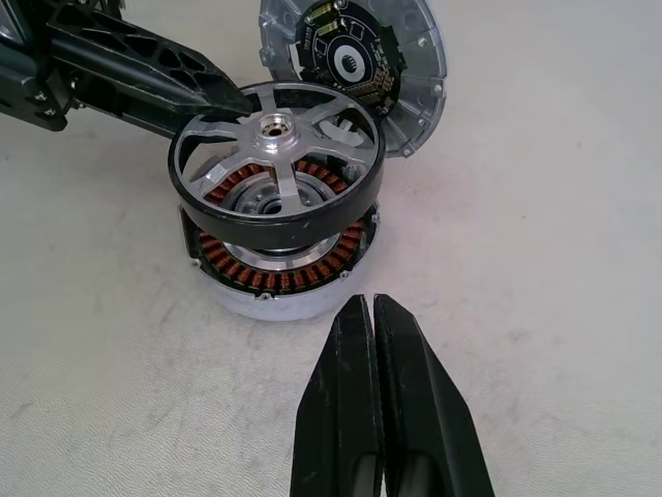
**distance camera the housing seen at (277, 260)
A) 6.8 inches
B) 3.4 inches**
A

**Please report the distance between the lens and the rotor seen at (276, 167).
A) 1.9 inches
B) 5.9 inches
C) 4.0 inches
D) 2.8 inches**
B

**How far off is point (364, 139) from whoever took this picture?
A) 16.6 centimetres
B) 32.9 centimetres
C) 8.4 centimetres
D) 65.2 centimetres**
A

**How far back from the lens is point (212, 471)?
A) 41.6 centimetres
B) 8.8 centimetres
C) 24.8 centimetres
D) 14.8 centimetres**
D

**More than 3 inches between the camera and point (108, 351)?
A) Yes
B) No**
A

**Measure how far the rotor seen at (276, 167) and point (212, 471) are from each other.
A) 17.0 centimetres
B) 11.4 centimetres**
B

